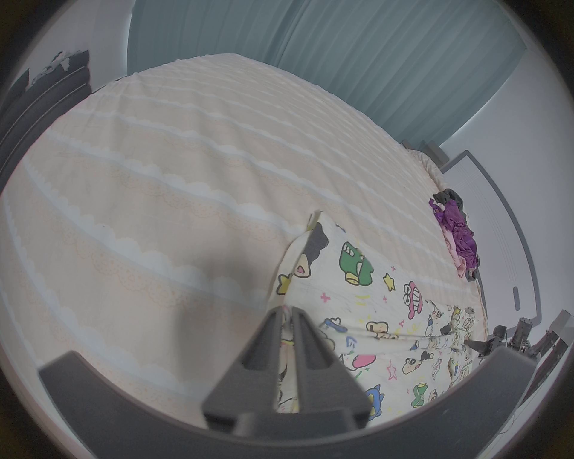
Tell me if the spot at 363,188 is nearer to the camera than 20 centimeters. (yes/no) -> No
Estimate the distance between the camera and the spot at 399,256. -> About 22.1 centimeters
does the spot at 396,125 sit closer to the lens than the spot at 205,269 does
(yes/no) -> No
How much extra distance from the camera does the spot at 338,119 have compared with the spot at 187,99? -> About 24.9 centimeters
Please determine how far apart the spot at 370,101 and the spot at 363,188 are. -> About 130.8 centimeters
How far off is the spot at 370,101 from whoever took this picture? -> About 94.2 centimeters
need distance the spot at 399,256 to the spot at 187,99 -> About 46.4 centimeters
